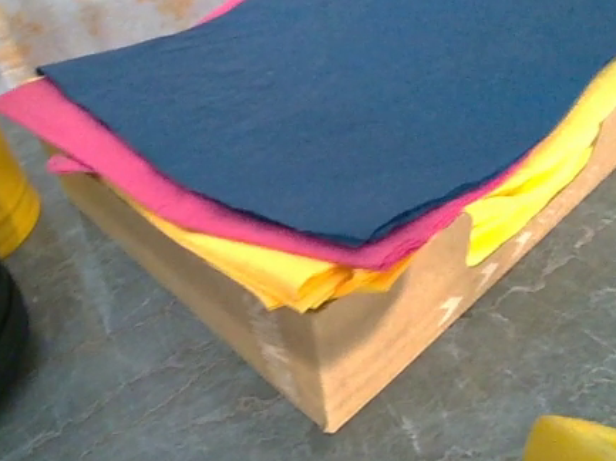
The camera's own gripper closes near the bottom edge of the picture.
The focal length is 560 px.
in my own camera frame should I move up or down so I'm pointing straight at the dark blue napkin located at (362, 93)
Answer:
up
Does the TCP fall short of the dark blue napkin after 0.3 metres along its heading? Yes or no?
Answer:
no
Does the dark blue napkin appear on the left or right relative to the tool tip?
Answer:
right
